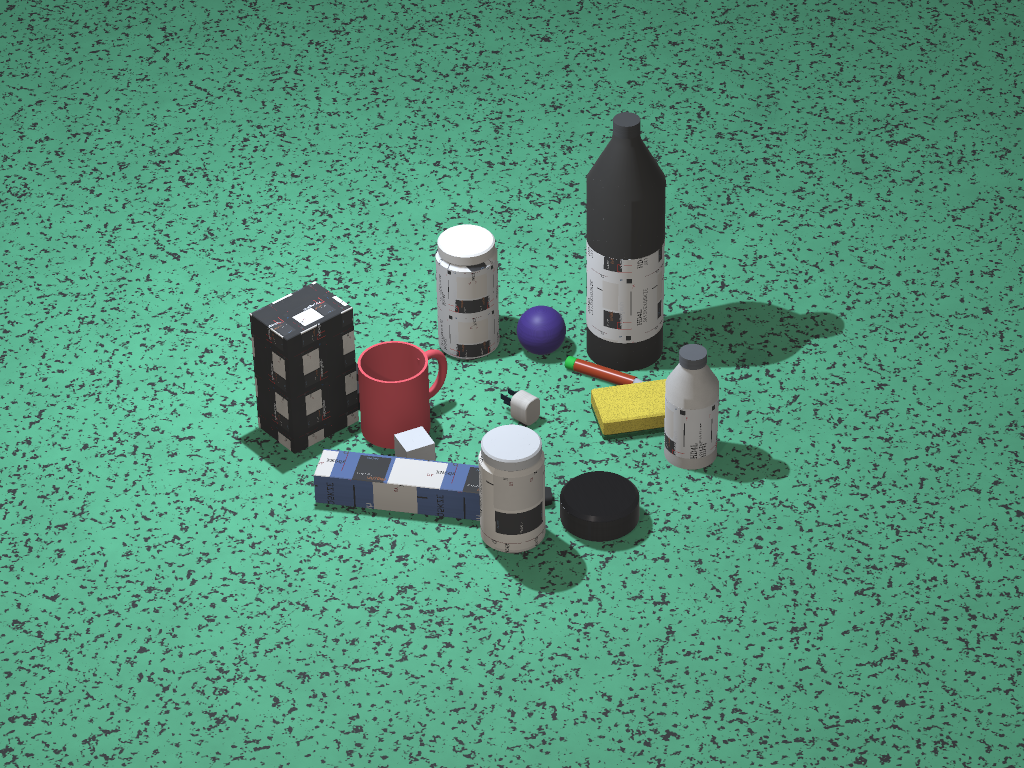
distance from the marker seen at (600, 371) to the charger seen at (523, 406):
0.4 ft
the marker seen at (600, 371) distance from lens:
11.7 ft
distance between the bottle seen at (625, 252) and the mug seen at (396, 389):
1.0 ft
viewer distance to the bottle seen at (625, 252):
11.4 ft
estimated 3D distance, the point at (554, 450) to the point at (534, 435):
0.6 ft
